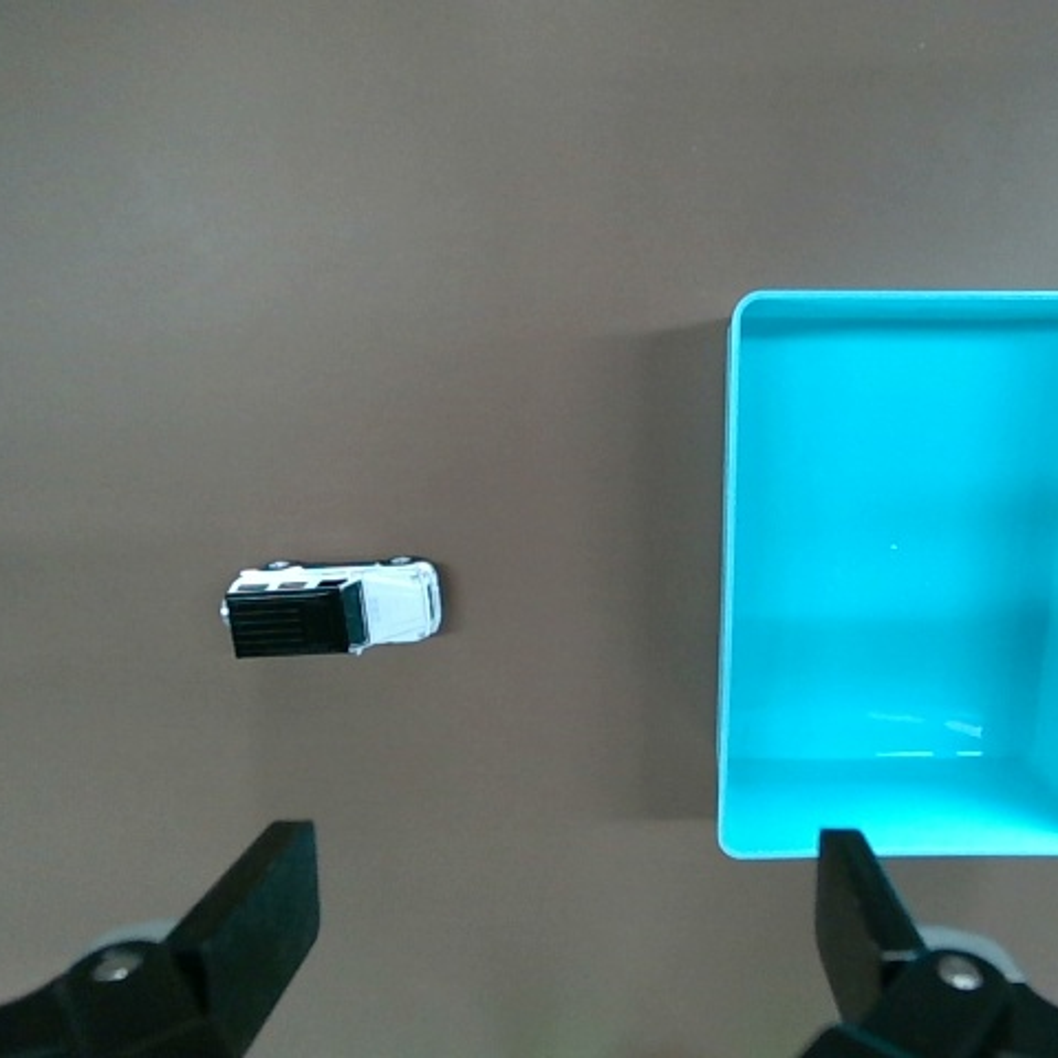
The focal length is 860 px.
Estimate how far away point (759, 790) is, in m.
0.571
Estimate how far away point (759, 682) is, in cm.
58.2
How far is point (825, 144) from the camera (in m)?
0.503
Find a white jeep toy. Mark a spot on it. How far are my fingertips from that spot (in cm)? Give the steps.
Where the fingertips would meet: at (575, 843), depth ≈ 16.4 cm
White jeep toy: at (285, 607), depth ≈ 51.3 cm
Forward = object depth − fingertip depth = 51.3 − 16.4 = 34.9 cm
Right of the fingertips ≈ -19.8 cm
Down from the fingertips ≈ -1.5 cm
Total distance = √(forward² + right² + down²) = √(34.9² + (-19.8)² + (-1.5)²) = 40.2 cm
